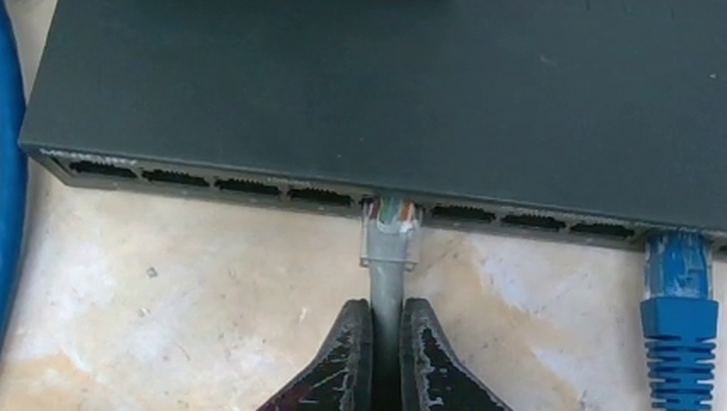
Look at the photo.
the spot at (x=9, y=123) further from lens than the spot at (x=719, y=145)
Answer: Yes.
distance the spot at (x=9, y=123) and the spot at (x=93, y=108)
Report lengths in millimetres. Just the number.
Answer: 33
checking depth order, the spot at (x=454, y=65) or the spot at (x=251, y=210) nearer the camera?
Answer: spot at (x=454, y=65)
